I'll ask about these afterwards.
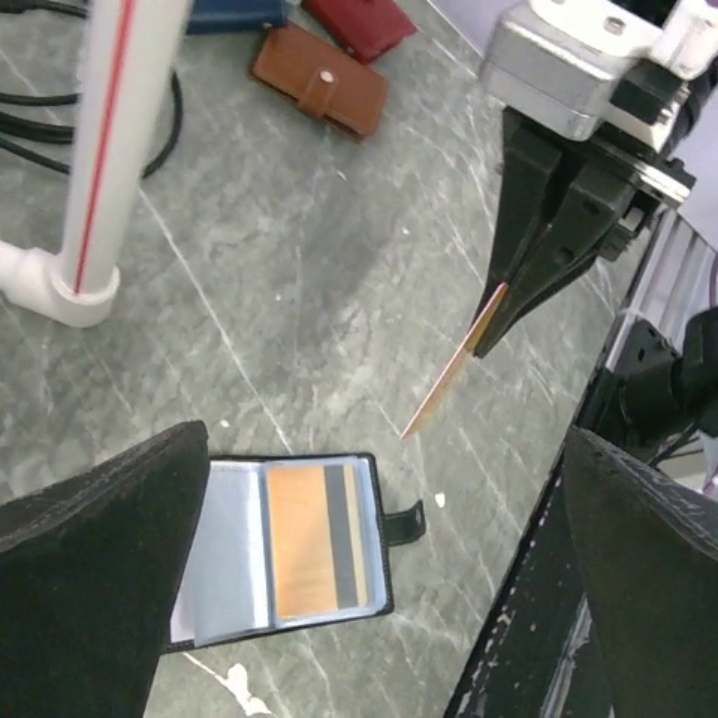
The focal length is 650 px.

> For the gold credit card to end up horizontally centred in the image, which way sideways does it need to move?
left
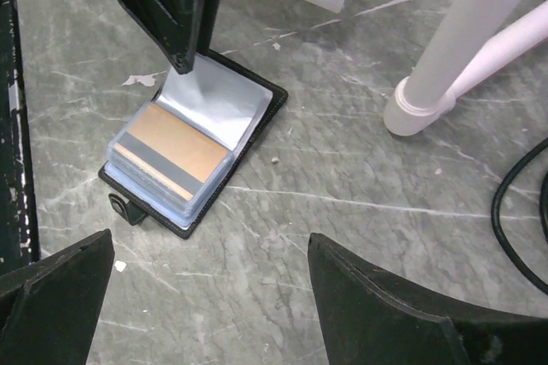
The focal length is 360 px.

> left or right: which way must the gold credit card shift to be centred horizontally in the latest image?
right
